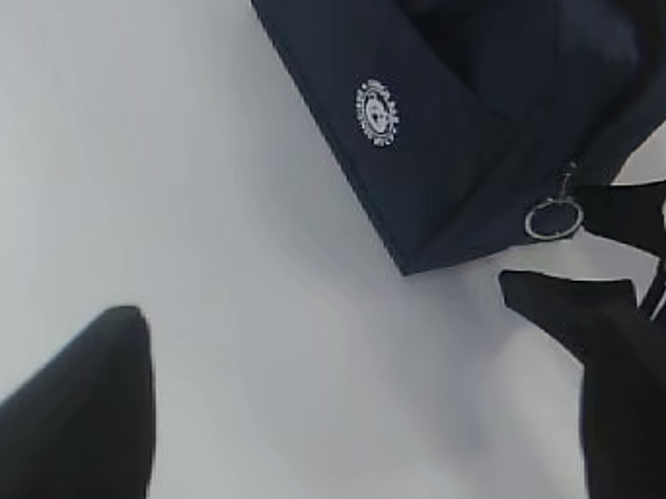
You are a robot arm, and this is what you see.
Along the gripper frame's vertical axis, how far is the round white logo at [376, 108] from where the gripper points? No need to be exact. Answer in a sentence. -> The up/down offset of the round white logo at [376, 108] from the tool axis, in the gripper's frame, is 4 inches down.
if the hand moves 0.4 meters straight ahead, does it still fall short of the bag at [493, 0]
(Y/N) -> N
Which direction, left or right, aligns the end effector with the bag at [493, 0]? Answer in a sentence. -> Compared with the jaws, the bag at [493, 0] is off to the right.
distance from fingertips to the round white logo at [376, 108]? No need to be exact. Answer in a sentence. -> Measured from the fingertips, the round white logo at [376, 108] is 14 inches away.
